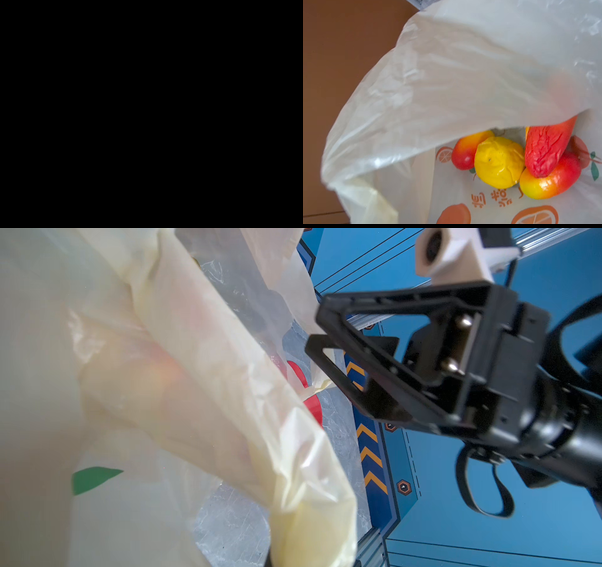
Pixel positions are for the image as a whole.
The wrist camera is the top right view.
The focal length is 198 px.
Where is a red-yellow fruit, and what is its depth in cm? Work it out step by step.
Location: (549, 184)
Edges: (521, 189), (580, 165)
Apparent size = sqrt((580 - 521)^2 + (189 - 165)^2) = 64 px
Actual size: about 7.6 cm
Depth = focal length * actual size / apparent size = 198 * 7.6 / 64 = 23.5 cm
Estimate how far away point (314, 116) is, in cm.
46.6
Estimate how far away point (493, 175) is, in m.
0.266
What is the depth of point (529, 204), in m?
0.254
